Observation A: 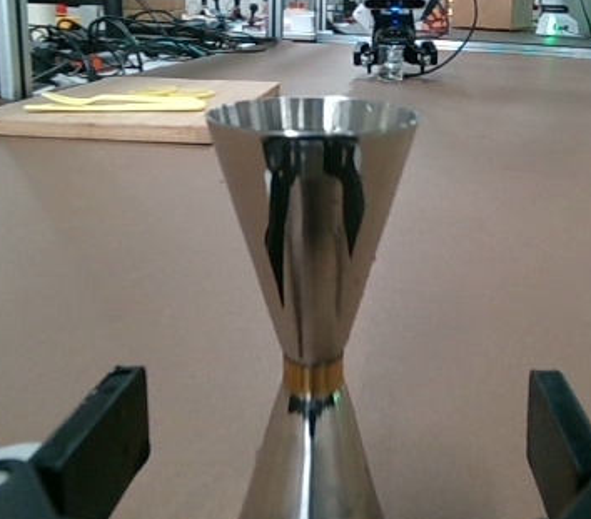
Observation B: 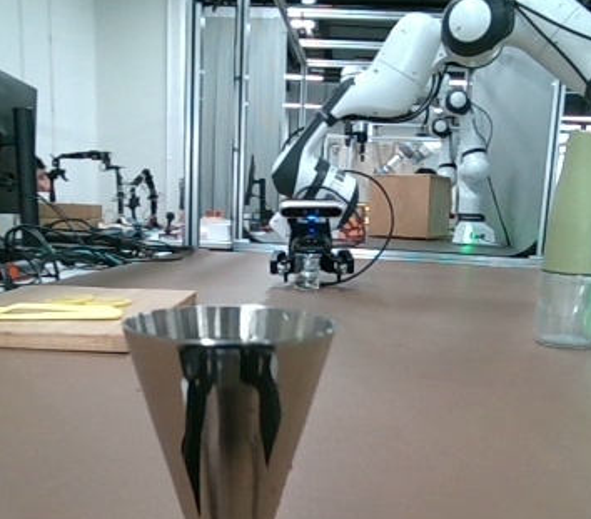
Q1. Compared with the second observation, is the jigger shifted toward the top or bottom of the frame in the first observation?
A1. top

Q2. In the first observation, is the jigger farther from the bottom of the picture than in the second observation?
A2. yes

